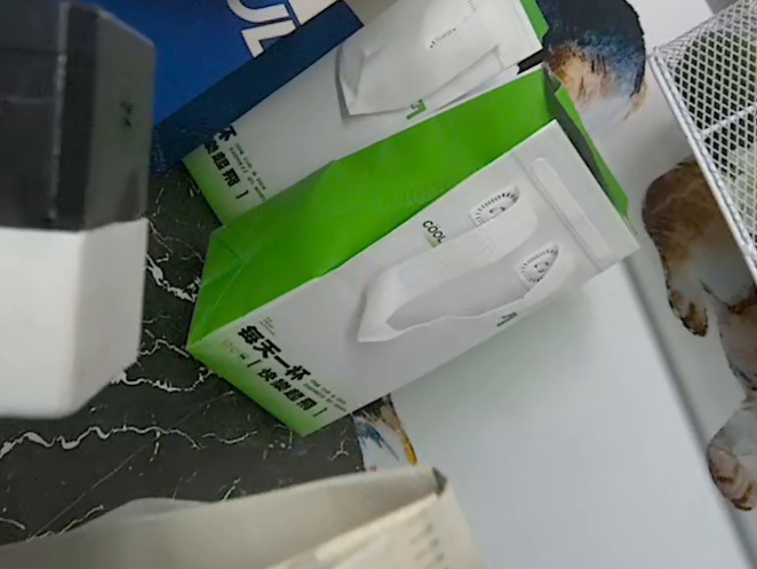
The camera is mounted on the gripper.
the bag seen at 437,234 measured width (centimetres) = 14
the bag seen at 437,234 actual length (centimetres) = 26
camera depth of the bag seen at 437,234 (centimetres) = 43
